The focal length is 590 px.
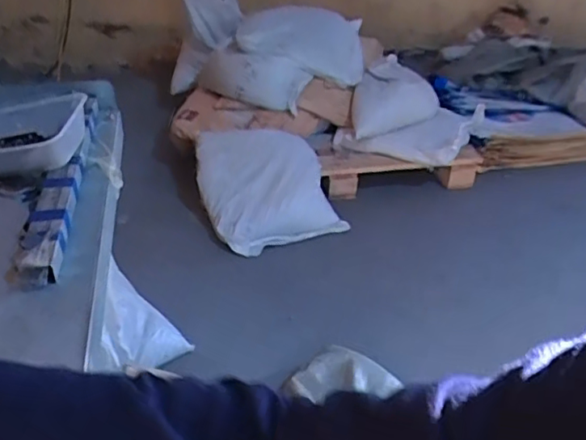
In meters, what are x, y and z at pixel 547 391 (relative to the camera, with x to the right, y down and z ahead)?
(0.101, 0.068, 0.240)

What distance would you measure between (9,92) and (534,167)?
2231 mm

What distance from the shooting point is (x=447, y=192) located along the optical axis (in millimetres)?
2254

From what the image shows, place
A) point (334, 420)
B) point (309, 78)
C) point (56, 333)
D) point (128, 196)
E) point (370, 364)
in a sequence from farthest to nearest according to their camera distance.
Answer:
point (309, 78), point (128, 196), point (370, 364), point (56, 333), point (334, 420)

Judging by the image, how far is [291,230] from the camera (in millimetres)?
1886

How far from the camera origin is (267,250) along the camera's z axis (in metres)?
1.874

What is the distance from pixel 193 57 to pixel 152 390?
2215mm

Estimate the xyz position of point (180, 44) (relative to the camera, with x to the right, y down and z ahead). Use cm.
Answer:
(-46.2, -72.3, 240.7)

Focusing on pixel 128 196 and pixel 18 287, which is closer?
pixel 18 287

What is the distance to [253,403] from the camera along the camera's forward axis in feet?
1.058

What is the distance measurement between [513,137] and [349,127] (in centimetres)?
83.9

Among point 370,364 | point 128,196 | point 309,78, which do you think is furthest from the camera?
point 309,78

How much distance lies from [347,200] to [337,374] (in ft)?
2.583

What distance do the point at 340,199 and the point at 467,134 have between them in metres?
0.668

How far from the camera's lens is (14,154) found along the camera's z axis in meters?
0.590

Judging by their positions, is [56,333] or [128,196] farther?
[128,196]

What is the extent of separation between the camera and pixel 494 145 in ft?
8.119

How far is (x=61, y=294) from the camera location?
476mm

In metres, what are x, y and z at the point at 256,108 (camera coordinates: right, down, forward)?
(-0.130, -0.396, 2.099)

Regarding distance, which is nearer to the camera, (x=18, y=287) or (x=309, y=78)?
(x=18, y=287)

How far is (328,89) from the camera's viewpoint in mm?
2104

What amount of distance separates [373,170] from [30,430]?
187.8cm

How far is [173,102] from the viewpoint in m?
2.653
